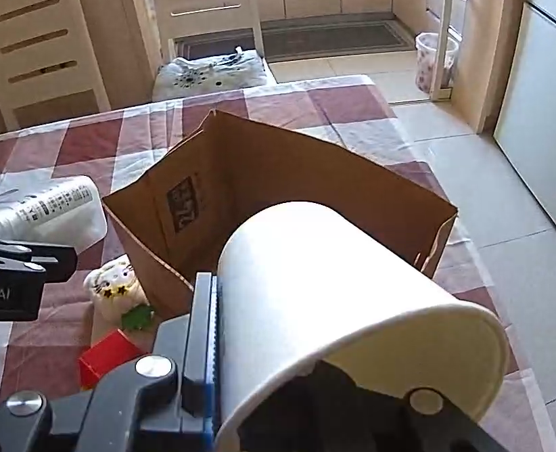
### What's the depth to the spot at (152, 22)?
1.33 m.

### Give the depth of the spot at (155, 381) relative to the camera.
0.08 m.

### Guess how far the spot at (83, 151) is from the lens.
0.59 m.

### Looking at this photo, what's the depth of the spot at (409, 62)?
2.15 m.

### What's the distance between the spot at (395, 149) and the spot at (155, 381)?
0.54 m.

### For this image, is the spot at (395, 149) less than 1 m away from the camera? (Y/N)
Y.

